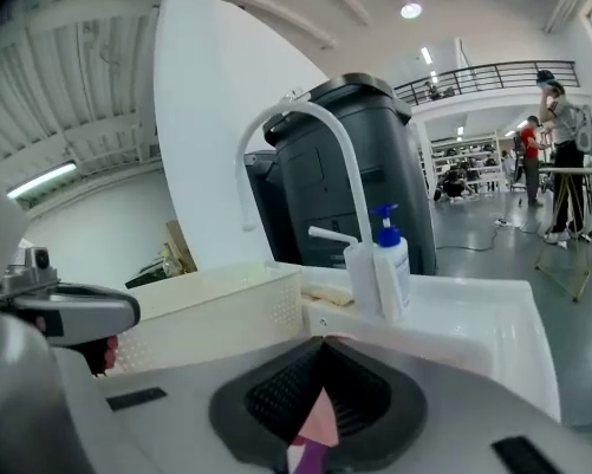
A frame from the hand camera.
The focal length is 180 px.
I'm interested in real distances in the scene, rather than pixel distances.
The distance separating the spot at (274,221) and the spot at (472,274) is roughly 137.0 cm.
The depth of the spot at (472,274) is 84.5 cm.
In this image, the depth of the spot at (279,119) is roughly 59.0 cm.
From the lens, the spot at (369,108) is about 45.5 cm away.
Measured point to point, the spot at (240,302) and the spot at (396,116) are 65.7 cm apart.
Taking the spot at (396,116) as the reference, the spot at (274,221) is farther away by 58.2 cm.
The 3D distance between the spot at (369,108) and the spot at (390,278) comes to 52.3 cm.
